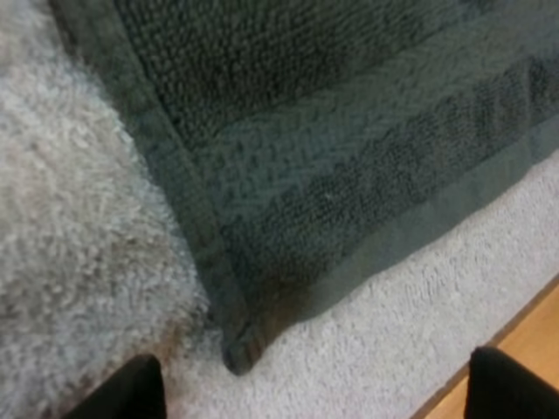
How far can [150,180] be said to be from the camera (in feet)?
0.37

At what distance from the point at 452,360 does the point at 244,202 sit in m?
0.14

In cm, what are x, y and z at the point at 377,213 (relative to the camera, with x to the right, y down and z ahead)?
(2.7, -0.2, 16.7)

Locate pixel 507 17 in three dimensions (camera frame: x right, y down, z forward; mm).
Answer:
(74, -69, 183)

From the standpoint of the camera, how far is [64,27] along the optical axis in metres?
0.09

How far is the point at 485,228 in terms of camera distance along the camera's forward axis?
21.6 cm

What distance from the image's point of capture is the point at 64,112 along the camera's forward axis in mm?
97

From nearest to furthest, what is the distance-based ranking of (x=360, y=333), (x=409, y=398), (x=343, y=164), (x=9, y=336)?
1. (x=9, y=336)
2. (x=343, y=164)
3. (x=360, y=333)
4. (x=409, y=398)

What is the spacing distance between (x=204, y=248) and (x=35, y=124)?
46 millimetres

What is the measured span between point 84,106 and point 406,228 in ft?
0.37

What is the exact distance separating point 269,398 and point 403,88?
3.92 inches

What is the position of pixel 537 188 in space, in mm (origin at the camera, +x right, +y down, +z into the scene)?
(109, -13, 238)

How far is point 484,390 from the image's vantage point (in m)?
0.09

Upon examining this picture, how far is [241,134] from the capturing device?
0.409 ft

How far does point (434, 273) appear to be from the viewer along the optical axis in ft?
0.66

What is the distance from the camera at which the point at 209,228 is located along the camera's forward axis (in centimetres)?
12.5

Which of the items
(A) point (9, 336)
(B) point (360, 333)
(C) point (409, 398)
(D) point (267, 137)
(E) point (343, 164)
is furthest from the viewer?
(C) point (409, 398)

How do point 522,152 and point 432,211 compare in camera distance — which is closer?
point 432,211

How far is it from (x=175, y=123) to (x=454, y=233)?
0.13 metres

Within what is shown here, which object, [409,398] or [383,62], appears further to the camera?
[409,398]

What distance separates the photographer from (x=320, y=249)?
0.15m

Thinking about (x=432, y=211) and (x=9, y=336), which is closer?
(x=9, y=336)

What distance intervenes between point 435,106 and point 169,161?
0.10m
